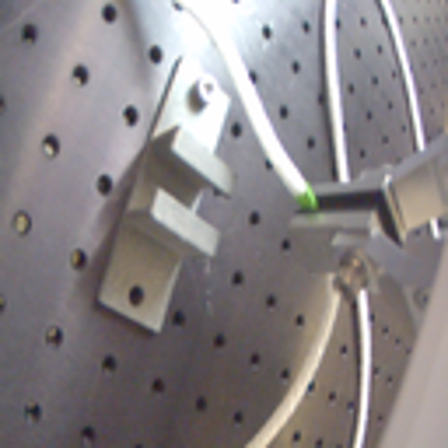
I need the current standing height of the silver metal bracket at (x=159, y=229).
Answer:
approximately 2.8 centimeters
